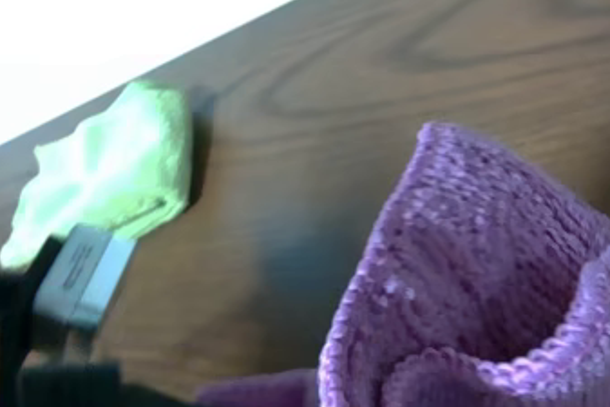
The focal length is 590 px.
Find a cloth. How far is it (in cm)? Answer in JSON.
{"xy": [111, 183], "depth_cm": 39.9}
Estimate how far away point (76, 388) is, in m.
0.167
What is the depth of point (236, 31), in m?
0.487
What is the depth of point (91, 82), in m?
0.621
